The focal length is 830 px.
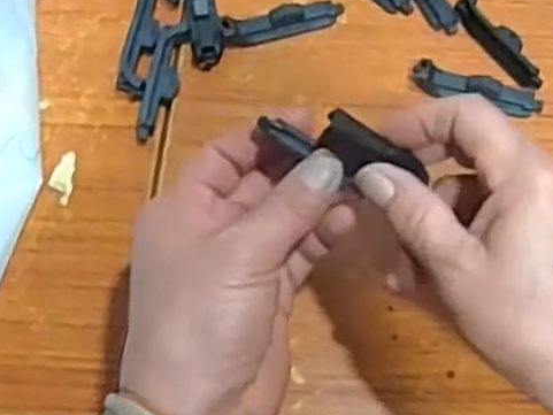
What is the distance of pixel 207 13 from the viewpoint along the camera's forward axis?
49.2 cm

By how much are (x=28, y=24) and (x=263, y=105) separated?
145mm

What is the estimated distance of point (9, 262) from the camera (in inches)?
17.69

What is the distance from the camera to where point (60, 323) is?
434mm

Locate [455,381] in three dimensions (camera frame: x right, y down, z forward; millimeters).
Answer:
(90, 86, 417)

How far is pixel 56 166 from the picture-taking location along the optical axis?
47.2 centimetres

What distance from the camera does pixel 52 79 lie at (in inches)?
19.38

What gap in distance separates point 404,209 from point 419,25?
20.9cm

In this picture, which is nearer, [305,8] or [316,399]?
[316,399]

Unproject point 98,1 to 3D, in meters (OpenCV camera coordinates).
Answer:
(-0.109, -0.128, 0.521)

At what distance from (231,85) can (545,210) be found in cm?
24.3

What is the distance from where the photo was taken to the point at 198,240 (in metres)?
0.329

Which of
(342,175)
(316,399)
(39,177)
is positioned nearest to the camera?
(342,175)

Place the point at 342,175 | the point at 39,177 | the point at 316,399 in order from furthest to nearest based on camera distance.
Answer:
1. the point at 39,177
2. the point at 316,399
3. the point at 342,175

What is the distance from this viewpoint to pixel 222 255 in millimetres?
322

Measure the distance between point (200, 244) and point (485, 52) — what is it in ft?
0.809

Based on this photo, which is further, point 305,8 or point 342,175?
point 305,8

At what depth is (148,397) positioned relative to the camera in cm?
30.8

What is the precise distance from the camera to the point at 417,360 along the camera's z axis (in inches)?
16.58

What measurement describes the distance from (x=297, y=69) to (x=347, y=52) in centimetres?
3.3

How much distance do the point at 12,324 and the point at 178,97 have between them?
0.488 feet

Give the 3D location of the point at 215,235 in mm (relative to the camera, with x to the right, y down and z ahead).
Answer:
(-22, 10, 330)
